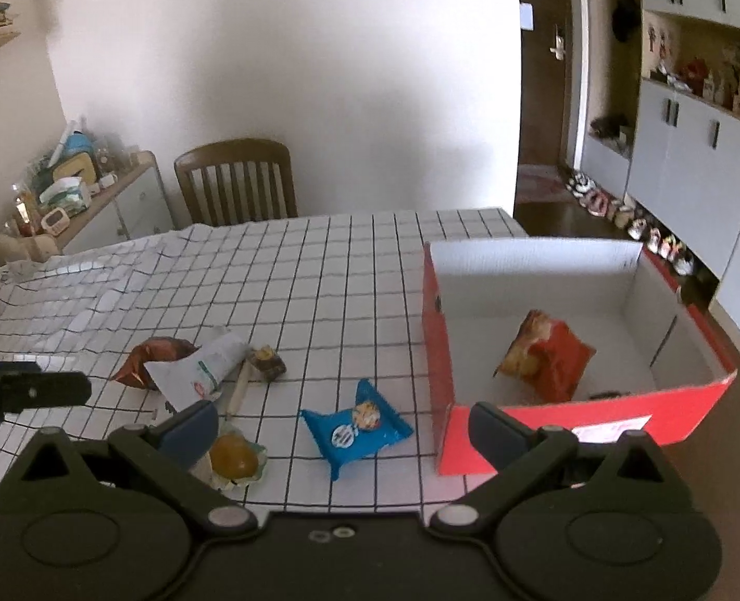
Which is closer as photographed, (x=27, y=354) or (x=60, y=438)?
(x=60, y=438)

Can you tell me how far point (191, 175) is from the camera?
1.203m

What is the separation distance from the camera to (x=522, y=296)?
43.2cm

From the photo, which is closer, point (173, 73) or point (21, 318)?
point (21, 318)

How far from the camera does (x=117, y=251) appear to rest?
26.41 inches

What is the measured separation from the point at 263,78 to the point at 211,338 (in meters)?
0.962

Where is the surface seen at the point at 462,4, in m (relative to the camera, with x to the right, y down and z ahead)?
(0.297, -0.905, 0.908)

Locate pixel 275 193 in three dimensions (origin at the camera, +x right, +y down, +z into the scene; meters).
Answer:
(-0.303, -0.347, 1.201)

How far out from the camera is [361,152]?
1.229 meters

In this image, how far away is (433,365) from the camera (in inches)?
13.81

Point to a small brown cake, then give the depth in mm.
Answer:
[266,360], 390 mm

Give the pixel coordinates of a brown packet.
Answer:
[152,358]

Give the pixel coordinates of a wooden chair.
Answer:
[236,181]

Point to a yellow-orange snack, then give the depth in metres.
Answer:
(233, 453), 0.303 metres

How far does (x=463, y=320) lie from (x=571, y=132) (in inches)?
113.67

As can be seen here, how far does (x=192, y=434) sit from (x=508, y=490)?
0.086 m

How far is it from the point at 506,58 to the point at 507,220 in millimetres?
767

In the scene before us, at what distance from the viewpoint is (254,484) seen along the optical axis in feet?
1.001

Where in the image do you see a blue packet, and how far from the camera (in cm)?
(355,428), 31.3 cm

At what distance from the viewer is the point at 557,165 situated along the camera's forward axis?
9.226 feet

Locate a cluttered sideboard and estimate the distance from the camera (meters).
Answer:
(97,201), 0.901 meters

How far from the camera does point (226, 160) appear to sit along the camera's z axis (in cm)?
116.1

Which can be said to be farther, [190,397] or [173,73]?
[173,73]
